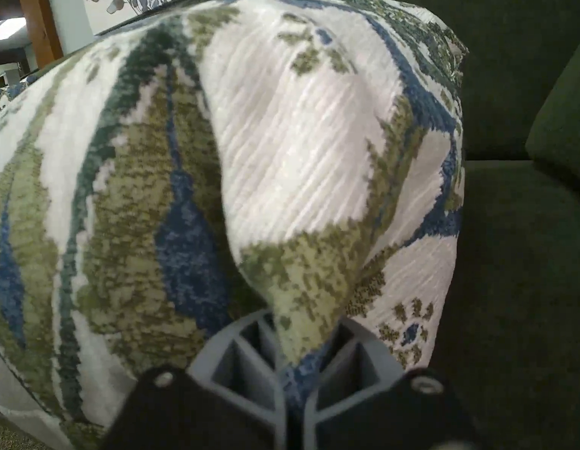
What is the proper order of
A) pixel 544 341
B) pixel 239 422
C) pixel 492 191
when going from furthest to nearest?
pixel 492 191 > pixel 544 341 > pixel 239 422

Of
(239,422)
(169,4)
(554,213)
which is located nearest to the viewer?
(239,422)

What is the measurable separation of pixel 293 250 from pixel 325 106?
0.122 feet

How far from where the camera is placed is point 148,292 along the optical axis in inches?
4.31

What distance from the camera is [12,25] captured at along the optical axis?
4389 millimetres

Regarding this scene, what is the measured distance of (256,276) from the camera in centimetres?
9.0

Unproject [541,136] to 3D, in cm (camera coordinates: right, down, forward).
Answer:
(30.7, -10.6, 41.4)

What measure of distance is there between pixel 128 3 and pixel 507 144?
4.812 ft

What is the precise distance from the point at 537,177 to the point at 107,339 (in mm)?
480

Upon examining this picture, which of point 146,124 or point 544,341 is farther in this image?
point 544,341

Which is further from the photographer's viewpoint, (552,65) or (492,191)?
(552,65)

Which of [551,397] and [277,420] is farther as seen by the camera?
[551,397]

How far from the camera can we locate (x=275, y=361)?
0.090 meters

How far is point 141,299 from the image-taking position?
110mm

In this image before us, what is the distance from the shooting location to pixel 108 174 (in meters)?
0.102

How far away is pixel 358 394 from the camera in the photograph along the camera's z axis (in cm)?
7.6

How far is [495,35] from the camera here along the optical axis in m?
0.524

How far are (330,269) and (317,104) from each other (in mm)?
41

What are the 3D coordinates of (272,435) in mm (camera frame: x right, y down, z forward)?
(-4, 41, 70)

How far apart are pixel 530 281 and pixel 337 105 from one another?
0.791 feet

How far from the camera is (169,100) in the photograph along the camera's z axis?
0.099m

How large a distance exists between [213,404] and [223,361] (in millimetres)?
17

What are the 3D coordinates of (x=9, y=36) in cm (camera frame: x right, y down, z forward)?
(-415.1, -274.8, 466.1)
